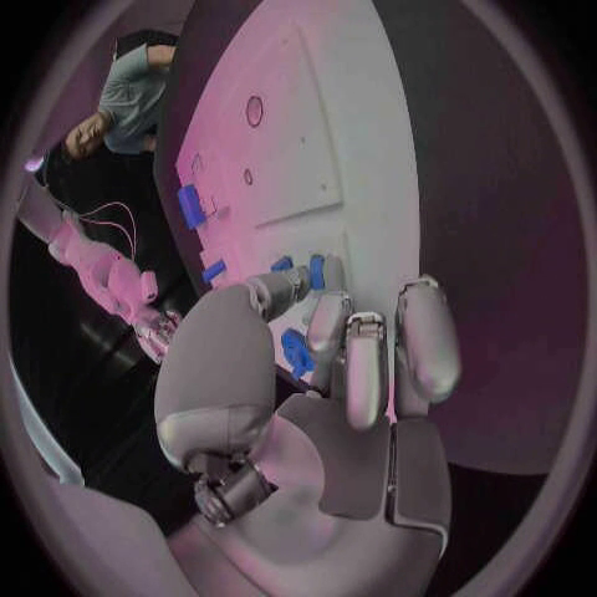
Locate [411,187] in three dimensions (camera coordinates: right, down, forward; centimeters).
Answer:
(6.5, -5.3, 8.1)

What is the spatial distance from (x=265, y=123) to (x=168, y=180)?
1.355 ft

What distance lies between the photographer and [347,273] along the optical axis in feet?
0.43

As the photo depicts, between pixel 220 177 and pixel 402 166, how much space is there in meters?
0.20

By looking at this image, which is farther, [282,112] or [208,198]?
[208,198]

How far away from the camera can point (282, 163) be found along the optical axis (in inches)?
4.63

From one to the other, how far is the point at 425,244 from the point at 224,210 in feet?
0.74

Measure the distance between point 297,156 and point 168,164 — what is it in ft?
1.35

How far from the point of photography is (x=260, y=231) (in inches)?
7.12

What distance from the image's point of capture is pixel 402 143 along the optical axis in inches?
2.85

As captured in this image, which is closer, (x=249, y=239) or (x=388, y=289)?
(x=388, y=289)

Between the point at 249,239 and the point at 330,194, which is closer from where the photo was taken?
the point at 330,194

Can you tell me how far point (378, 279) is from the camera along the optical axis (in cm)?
12.2

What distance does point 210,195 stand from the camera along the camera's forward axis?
0.18m

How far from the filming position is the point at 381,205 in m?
0.10

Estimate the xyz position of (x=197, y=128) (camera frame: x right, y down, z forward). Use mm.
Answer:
(-149, -192, 167)

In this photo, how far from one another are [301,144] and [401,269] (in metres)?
0.10

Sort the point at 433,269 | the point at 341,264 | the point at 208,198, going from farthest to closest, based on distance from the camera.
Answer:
the point at 208,198, the point at 341,264, the point at 433,269

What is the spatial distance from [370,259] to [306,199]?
60mm

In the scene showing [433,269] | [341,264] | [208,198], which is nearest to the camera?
[433,269]

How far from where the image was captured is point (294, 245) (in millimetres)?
154

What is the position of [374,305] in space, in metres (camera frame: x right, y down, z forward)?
(0.061, 0.005, 0.136)

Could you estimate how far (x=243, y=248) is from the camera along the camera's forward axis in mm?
217
